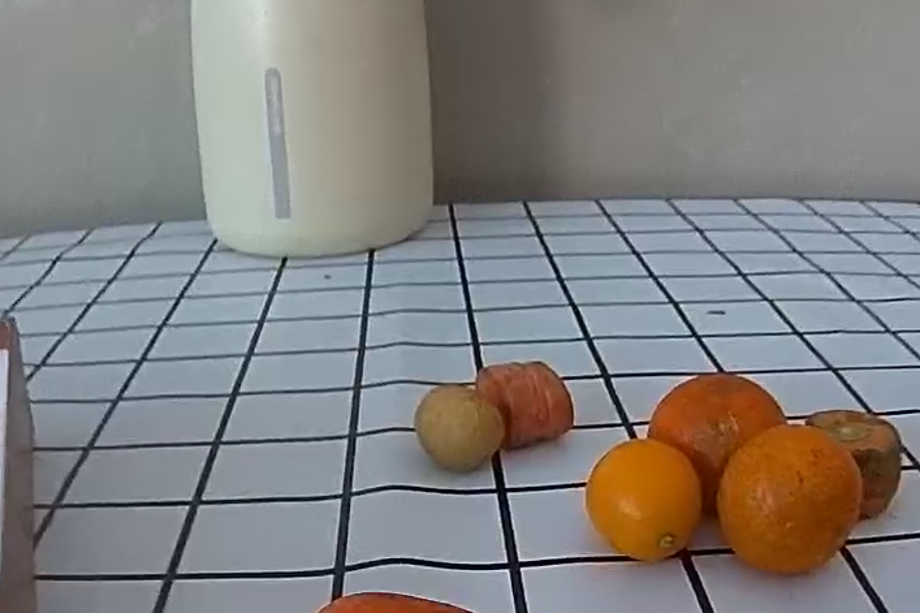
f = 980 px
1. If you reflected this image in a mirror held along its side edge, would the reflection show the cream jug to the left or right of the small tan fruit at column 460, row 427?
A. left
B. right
B. right
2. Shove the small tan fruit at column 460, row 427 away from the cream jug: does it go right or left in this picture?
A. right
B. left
A. right
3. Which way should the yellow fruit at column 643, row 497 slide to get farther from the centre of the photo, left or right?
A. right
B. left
A. right
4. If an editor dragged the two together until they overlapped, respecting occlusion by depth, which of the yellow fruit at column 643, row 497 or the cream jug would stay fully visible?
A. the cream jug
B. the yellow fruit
B. the yellow fruit
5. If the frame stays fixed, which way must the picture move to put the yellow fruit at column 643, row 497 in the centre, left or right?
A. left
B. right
A. left
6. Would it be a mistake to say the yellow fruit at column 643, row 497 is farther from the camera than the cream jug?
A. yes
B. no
A. yes
